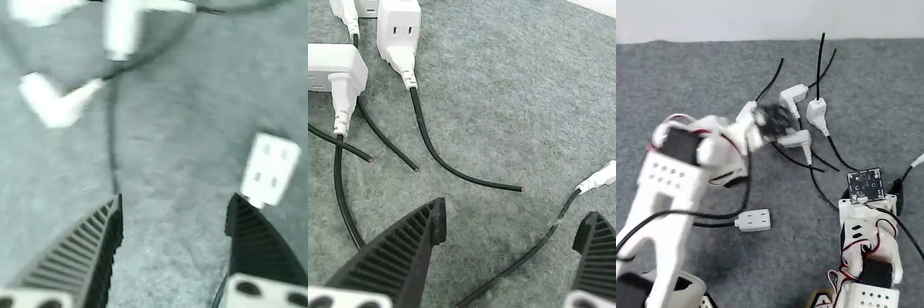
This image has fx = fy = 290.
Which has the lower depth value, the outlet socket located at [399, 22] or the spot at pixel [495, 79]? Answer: The outlet socket located at [399, 22].
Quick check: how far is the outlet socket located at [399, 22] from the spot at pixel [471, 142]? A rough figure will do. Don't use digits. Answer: One hundred four millimetres.
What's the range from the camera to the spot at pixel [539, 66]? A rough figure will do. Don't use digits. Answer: Two hundred eighty-three millimetres.
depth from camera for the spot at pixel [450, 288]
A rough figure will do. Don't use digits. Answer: One hundred sixty-five millimetres.
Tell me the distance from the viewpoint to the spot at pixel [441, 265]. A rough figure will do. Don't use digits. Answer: One hundred seventy millimetres.
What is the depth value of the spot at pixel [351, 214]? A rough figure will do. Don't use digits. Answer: One hundred seventy-three millimetres.
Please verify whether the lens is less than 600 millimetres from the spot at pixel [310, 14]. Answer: Yes.
